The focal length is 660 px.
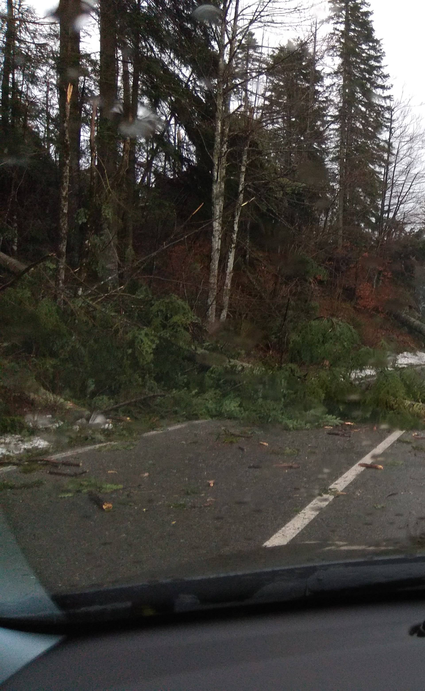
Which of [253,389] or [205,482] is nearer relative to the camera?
[205,482]

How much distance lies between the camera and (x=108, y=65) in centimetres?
1655

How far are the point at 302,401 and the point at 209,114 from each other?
10.8 m

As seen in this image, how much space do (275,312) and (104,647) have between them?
1511 cm

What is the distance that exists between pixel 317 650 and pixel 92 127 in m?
12.7

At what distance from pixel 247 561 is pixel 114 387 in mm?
7418

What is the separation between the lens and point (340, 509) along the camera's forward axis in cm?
586

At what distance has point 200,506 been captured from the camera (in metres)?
5.91

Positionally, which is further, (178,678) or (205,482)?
(205,482)

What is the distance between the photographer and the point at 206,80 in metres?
17.9

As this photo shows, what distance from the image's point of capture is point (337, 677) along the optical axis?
6.81ft

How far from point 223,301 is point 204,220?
328 centimetres

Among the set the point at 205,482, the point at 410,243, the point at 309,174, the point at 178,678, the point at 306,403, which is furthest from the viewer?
the point at 410,243

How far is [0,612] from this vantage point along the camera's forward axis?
2734mm

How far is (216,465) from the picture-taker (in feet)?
24.2

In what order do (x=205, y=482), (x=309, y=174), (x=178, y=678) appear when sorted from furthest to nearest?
(x=309, y=174)
(x=205, y=482)
(x=178, y=678)

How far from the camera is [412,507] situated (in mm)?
5883

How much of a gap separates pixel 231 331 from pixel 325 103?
8.61m

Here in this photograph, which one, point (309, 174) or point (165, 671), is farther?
point (309, 174)

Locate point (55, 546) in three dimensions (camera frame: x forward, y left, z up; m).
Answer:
(4.90, 1.17, -1.50)

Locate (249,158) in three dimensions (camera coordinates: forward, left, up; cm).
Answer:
(1880, -105, 533)

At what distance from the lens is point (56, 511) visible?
5.69 meters

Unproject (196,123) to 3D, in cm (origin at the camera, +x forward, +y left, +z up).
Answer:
(1814, 44, 612)
